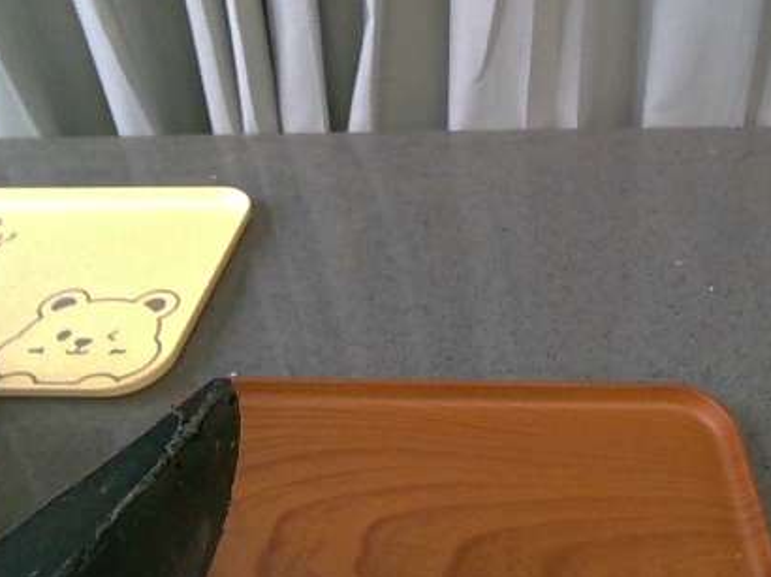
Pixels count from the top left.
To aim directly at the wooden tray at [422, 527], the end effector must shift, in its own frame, down.
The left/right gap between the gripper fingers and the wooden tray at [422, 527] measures 4cm left.
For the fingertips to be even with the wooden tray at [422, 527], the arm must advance 16cm.
